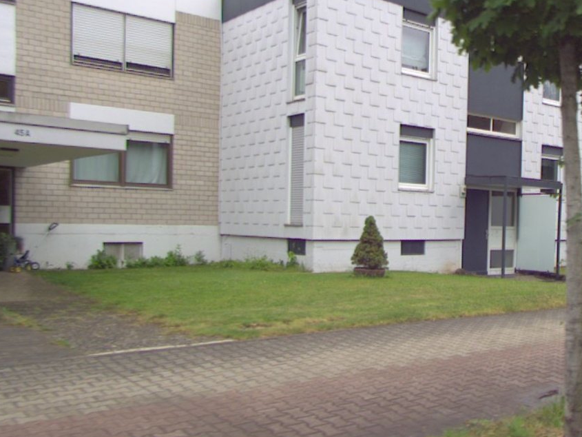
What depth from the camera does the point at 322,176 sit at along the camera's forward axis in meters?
15.3

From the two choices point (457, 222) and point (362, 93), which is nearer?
point (362, 93)

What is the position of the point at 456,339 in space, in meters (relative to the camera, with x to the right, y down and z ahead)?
(1.90, 1.33, 7.63)

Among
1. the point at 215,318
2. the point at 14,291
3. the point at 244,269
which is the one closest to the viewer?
the point at 215,318

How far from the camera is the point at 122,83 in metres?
17.7

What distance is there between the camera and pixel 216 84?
19.0 meters

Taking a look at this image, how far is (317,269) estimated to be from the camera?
15.3 meters

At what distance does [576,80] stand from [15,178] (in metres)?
14.6

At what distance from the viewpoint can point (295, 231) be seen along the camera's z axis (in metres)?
15.8

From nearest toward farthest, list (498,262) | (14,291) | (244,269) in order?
(14,291) < (244,269) < (498,262)

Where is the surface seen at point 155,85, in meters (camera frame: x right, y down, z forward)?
(-3.34, -3.23, 18.15)

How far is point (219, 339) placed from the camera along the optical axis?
25.0 feet

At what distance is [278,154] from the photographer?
16521 mm

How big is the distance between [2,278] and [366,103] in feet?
27.0

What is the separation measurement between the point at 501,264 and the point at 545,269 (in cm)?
139

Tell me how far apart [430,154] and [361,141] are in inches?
90.6

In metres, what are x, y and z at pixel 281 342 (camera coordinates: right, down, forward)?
(-0.08, 1.29, 7.47)

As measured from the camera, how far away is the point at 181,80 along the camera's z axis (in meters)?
18.5

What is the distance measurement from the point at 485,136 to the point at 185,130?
26.1 ft

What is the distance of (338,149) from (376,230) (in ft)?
9.16

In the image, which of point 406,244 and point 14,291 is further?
point 406,244

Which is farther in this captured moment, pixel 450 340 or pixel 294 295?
pixel 294 295

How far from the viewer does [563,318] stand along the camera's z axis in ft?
30.3
